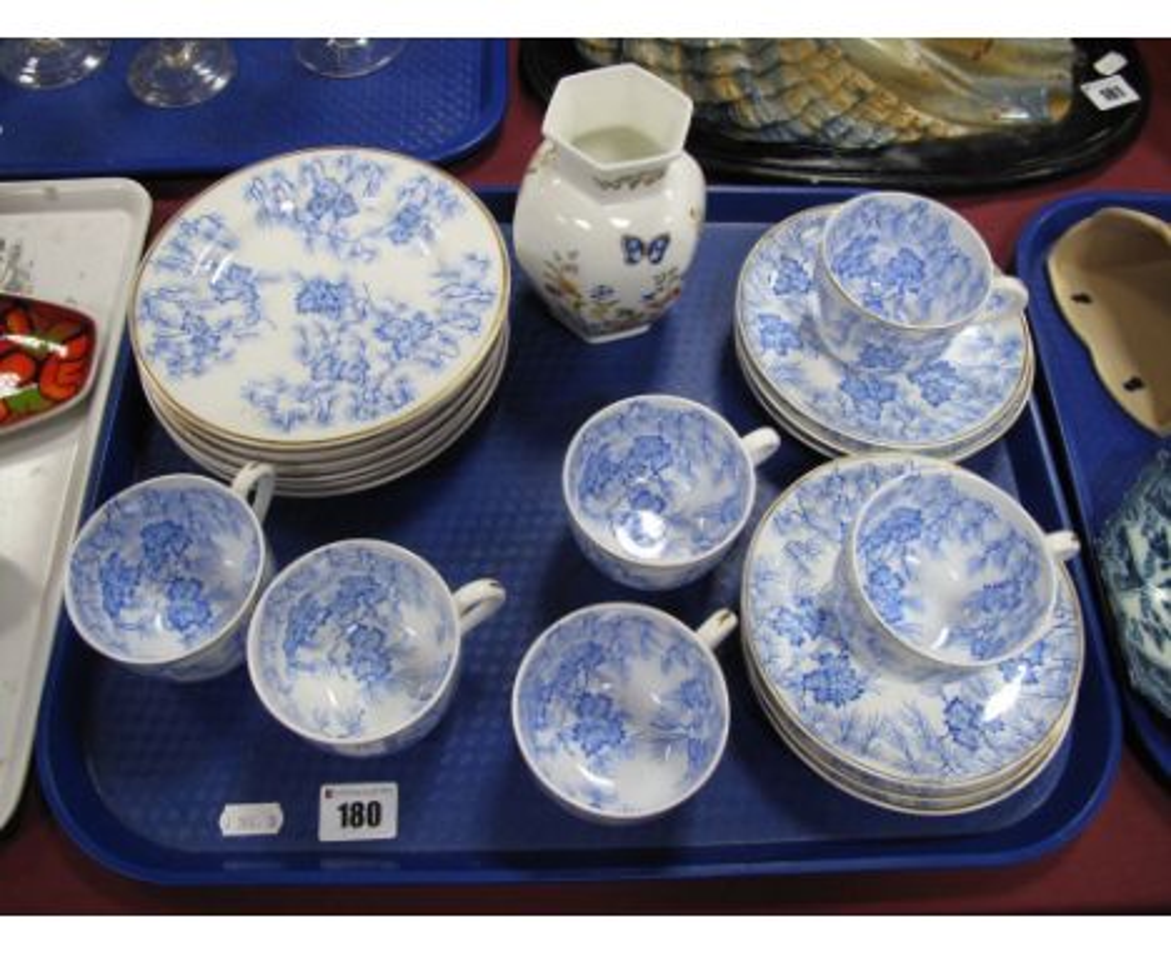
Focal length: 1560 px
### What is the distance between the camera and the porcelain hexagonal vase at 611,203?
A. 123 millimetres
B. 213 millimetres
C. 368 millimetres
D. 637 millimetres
D

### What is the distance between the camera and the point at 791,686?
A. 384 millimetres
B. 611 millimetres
B

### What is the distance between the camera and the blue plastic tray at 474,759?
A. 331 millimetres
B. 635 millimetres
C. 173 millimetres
B

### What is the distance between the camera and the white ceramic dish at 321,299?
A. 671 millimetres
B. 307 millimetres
A

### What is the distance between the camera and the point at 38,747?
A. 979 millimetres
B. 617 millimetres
B

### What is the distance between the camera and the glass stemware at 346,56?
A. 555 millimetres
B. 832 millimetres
B

